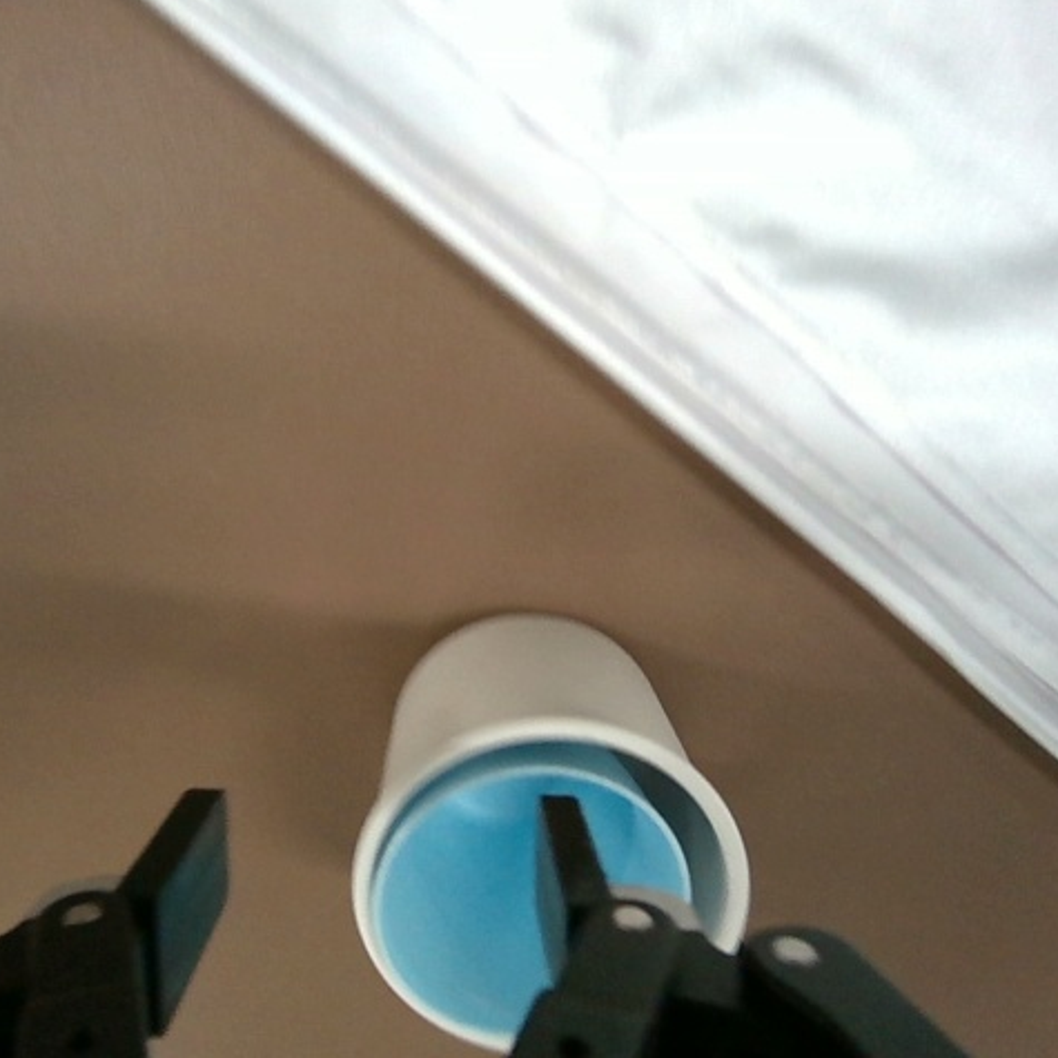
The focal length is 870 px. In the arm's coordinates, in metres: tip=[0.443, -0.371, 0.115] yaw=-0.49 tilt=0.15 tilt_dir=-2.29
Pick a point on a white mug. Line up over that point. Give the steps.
White mug: pixel (529, 680)
Spot straight below the gripper: (396, 755)
Gap right in the image ≈ 0.032 m
Gap up in the image ≈ 0.009 m
Image right, in the arm's axes = (cos(yaw), sin(yaw)) = (cos(-0.49), sin(-0.49)) = (0.882, -0.471)
Image up, in the arm's axes = (-sin(yaw), cos(yaw)) = (0.471, 0.882)
Move = gap right * image right + gap up * image up = 0.032 * (0.882, -0.471) + 0.009 * (0.471, 0.882) = (0.032, -0.007) m
New position = tip + move = (0.443, -0.371) + (0.032, -0.007) = (0.475, -0.378) m
Distance to move = sqrt(0.032^2 + (-0.007)^2) = 0.033 m
Already lined up (within 0.02 m)? 0.033 >= 0.02, so no
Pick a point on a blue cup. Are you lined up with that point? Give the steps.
Blue cup: pixel (462, 914)
Spot straight below the gripper: (396, 755)
Gap right in the image ≈ 0.015 m
Gap up in the image ≈ -0.060 m
Image right, in the arm's axes = (cos(yaw), sin(yaw)) = (cos(-0.49), sin(-0.49)) = (0.882, -0.471)
Image up, in the arm's axes = (-sin(yaw), cos(yaw)) = (0.471, 0.882)
Move = gap right * image right + gap up * image up = 0.015 * (0.882, -0.471) + (-0.060) * (0.471, 0.882) = (-0.015, -0.060) m
New position = tip + move = (0.443, -0.371) + (-0.015, -0.060) = (0.428, -0.431) m
Distance to move = sqrt((-0.015)^2 + (-0.060)^2) = 0.062 m
Lined up (within 0.02 m)? 0.062 >= 0.02, so no
